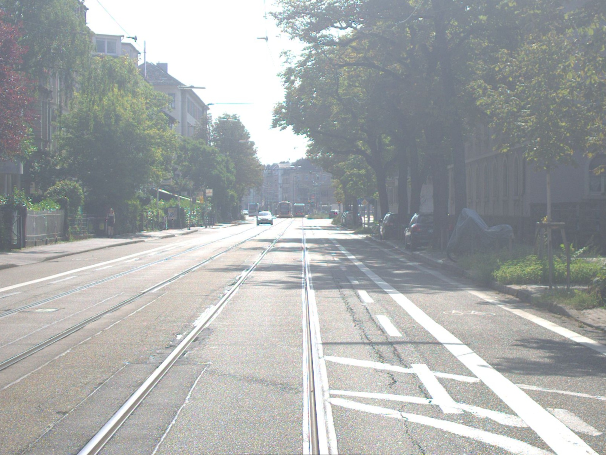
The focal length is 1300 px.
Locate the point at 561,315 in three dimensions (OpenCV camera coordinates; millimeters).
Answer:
(4066, 1370, 20426)

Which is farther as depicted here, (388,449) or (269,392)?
(269,392)

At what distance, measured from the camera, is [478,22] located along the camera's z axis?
131 feet

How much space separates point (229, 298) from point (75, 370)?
1074 centimetres

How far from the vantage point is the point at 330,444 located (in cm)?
863

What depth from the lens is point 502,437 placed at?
875cm

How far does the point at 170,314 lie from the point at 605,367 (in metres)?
7.95

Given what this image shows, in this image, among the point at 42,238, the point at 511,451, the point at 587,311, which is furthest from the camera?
the point at 42,238

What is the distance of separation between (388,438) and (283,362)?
174 inches

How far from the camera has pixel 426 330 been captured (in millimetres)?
16847

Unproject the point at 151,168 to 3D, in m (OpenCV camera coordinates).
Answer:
(-9.12, -3.51, 78.17)

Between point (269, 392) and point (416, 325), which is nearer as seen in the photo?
point (269, 392)

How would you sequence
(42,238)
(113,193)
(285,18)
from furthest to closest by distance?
(113,193) → (42,238) → (285,18)

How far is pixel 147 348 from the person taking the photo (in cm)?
1456

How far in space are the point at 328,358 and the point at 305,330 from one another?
3.37m

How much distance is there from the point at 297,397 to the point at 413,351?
12.0 feet

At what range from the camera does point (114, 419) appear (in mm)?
9632

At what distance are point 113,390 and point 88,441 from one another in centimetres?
252

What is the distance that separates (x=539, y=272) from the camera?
2587 cm

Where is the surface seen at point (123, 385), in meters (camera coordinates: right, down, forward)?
(-1.59, 1.39, 11.47)

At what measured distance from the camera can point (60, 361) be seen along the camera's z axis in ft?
43.5

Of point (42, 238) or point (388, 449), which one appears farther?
point (42, 238)

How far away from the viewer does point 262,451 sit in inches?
327
